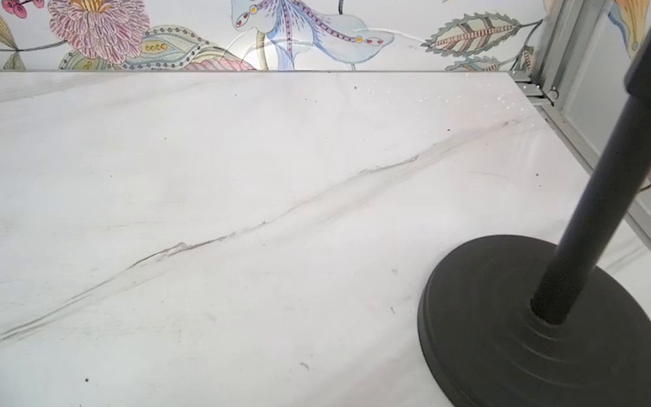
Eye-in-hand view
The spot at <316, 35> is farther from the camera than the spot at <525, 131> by 10.3 centimetres.
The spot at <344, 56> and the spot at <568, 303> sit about 35.5 centimetres from each other.
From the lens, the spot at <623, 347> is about 19.7 centimetres away.
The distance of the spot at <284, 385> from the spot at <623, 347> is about 15.7 centimetres.
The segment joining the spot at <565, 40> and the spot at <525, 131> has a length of 15.7 centimetres.
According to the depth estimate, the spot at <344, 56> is 47.8 centimetres from the camera.
